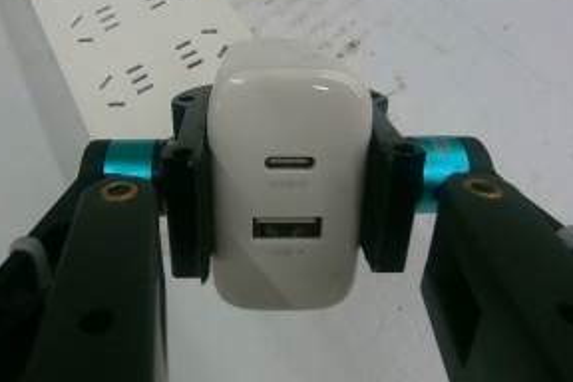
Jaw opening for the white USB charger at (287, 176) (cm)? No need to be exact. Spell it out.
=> three centimetres
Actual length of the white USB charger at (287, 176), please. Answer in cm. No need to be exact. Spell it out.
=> six centimetres
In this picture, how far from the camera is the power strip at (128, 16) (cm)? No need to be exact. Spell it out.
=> twenty-one centimetres
